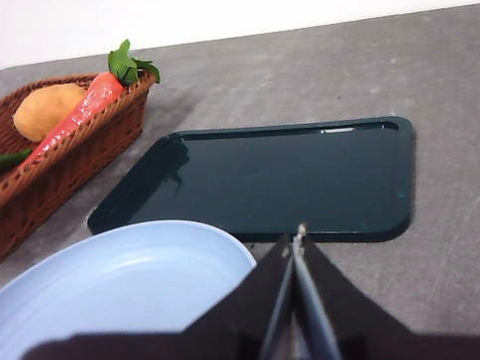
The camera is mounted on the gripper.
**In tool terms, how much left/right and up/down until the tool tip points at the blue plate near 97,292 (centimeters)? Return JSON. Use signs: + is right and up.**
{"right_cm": -13.6, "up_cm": -12.4}

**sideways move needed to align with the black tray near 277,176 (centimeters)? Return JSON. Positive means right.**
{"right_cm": -1.5}

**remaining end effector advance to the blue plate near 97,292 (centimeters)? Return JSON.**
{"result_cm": 15.1}

